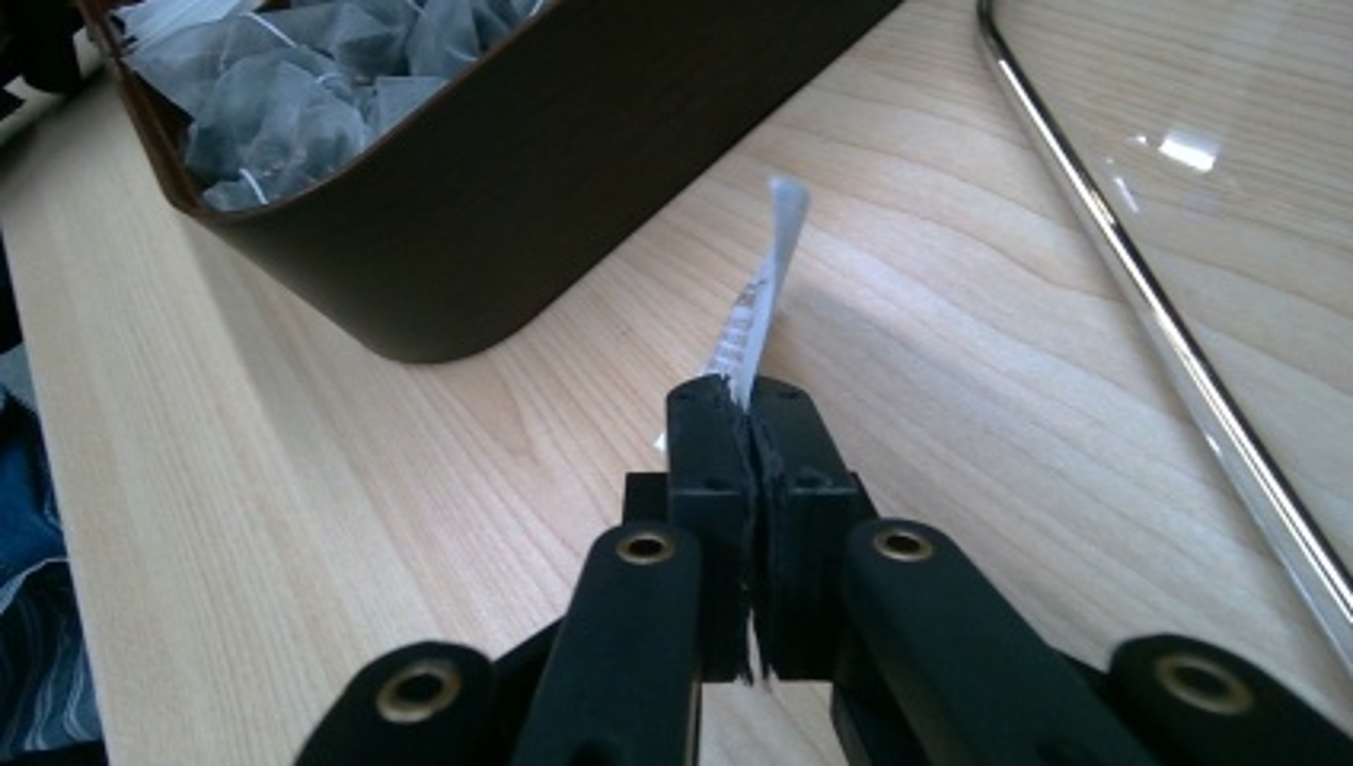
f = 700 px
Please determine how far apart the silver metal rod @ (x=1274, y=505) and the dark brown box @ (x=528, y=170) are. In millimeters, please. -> 156 millimeters
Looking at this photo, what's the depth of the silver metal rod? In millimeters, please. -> 115 millimeters
